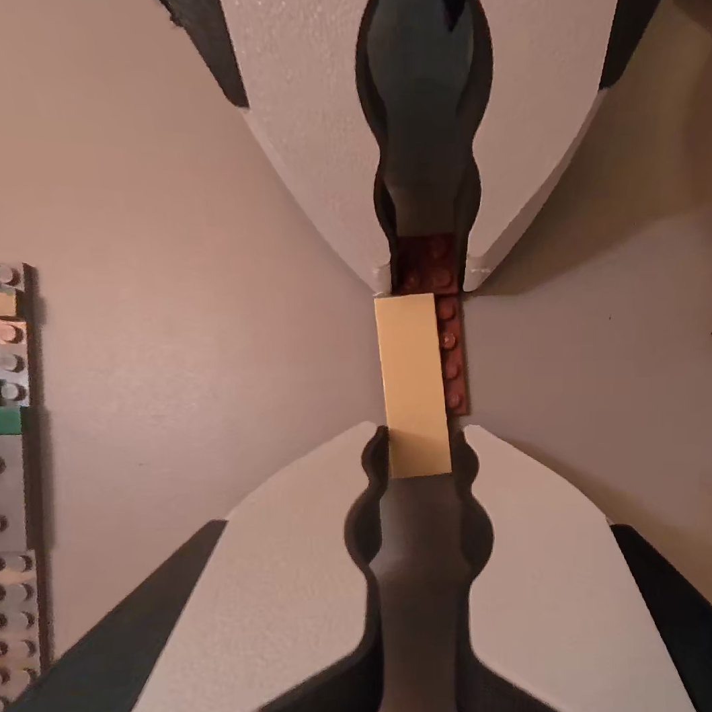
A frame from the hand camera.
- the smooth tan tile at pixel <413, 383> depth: 14.6 cm
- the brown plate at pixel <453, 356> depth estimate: 15.1 cm
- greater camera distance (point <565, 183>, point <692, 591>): Point <565, 183>
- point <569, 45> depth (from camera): 10.5 cm
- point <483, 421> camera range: 14.9 cm
